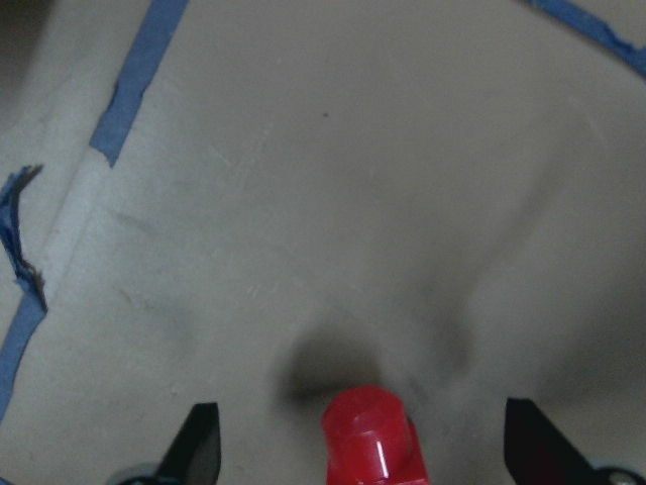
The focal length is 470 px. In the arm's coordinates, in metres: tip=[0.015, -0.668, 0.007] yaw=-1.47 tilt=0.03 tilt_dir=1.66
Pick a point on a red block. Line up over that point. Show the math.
Red block: at (367, 438)
Going straight down, the gripper lands at: (359, 411)
Gap right in the picture ≈ 0.002 m
Gap up in the picture ≈ 0.001 m
Picture right, in the arm's axes = (cos(yaw), sin(yaw)) = (cos(-1.47), sin(-1.47)) = (0.101, -0.995)
Picture up, in the arm's axes = (-sin(yaw), cos(yaw)) = (0.995, 0.101)
Move = gap right × picture right + gap up × picture up = 0.002 × (0.101, -0.995) + 0.001 × (0.995, 0.101) = (0.001, -0.002) m
Target = tip + move = (0.015, -0.668) + (0.001, -0.002) = (0.016, -0.670) m
Distance to move = √(0.001² + (-0.002)²) = 0.002 m
Already lined up (within 0.02 m)? 0.002 < 0.02, so yes
